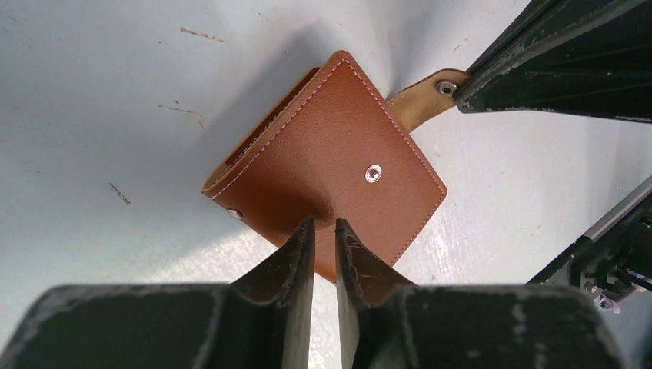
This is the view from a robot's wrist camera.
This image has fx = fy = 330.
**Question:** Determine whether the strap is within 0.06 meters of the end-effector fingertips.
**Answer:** Nope

